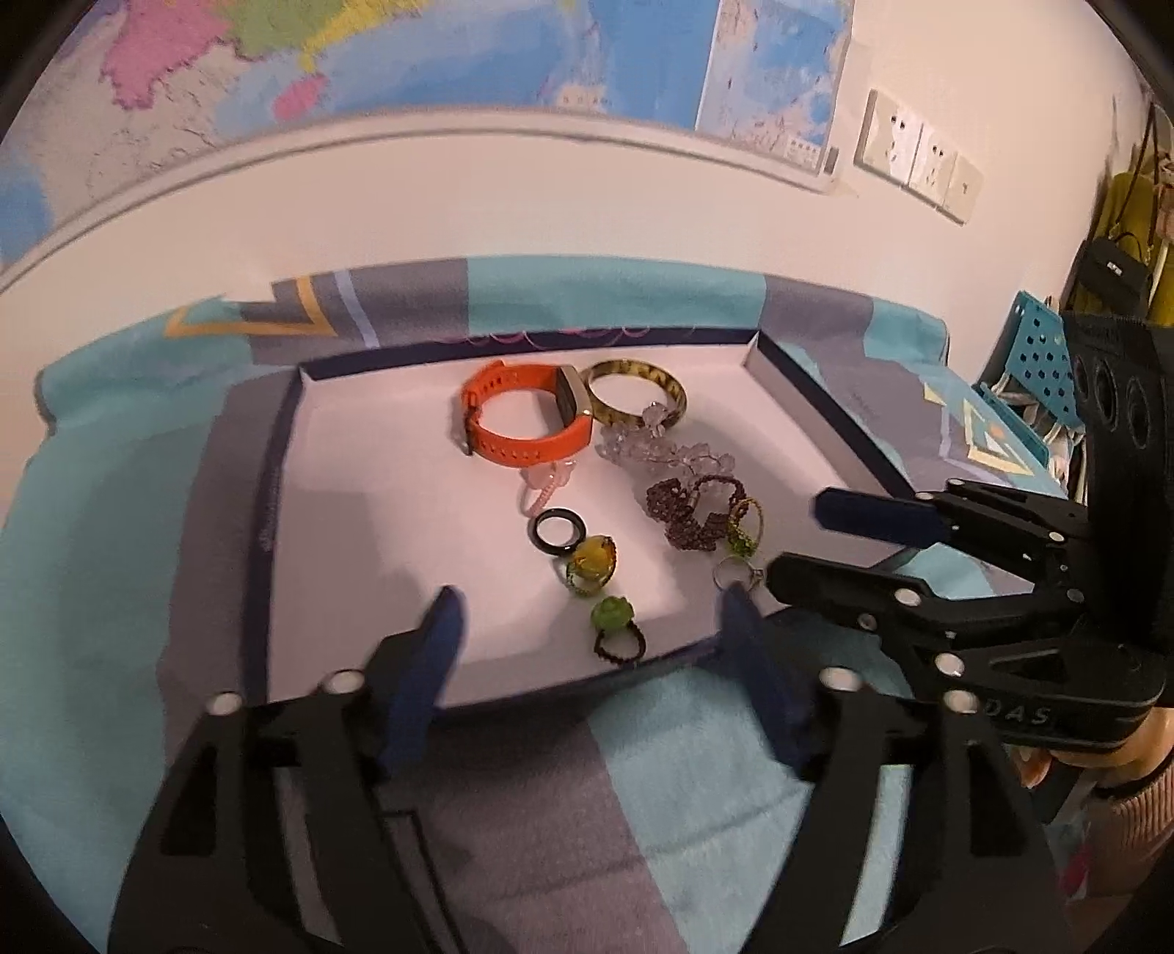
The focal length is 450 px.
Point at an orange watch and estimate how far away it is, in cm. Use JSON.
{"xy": [495, 379], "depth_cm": 23.5}
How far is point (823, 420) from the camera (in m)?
0.25
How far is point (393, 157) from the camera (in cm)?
21.9
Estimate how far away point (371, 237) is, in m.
0.25
